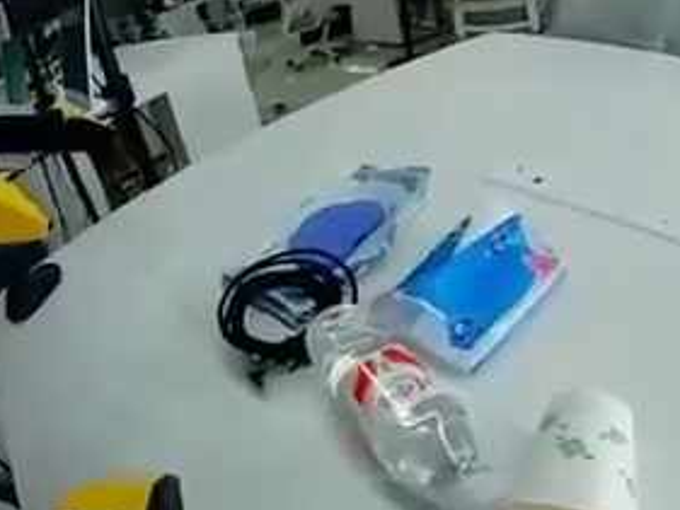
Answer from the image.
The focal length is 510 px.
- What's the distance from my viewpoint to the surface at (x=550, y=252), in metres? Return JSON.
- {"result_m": 0.403}
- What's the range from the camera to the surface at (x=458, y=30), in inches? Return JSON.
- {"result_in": 105.3}
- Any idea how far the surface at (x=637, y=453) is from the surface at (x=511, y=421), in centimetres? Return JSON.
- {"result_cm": 8.4}
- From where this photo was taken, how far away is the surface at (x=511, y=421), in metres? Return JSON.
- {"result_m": 0.304}
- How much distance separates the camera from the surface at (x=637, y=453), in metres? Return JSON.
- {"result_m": 0.255}
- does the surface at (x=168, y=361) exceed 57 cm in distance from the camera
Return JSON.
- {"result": false}
